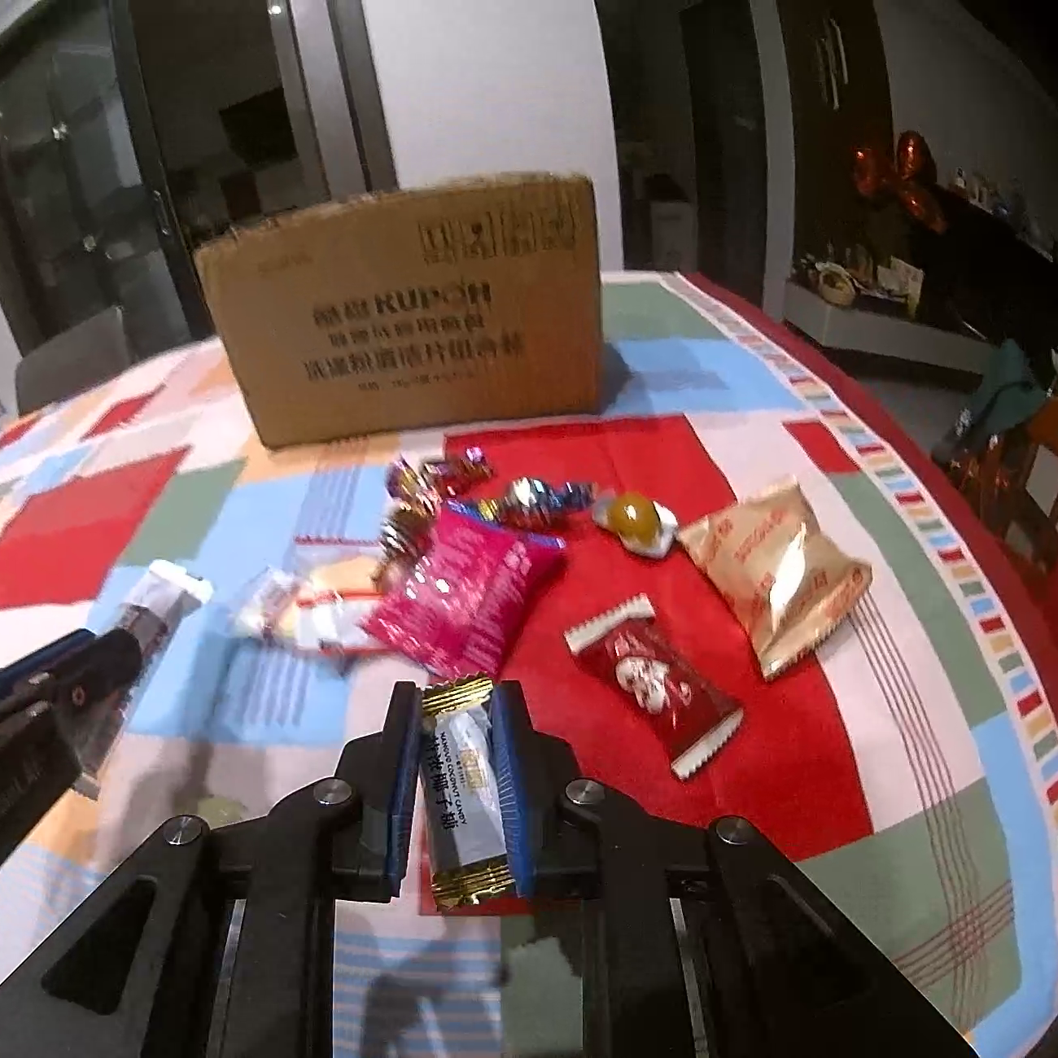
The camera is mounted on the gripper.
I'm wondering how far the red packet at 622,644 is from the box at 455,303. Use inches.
The segment joining the box at 455,303 and the red packet at 622,644 has a length of 7.9 in.
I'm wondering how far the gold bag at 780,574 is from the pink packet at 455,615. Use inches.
The segment joining the pink packet at 455,615 and the gold bag at 780,574 has a length of 4.9 in.
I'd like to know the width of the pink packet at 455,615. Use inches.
The pink packet at 455,615 has a width of 1.8 in.
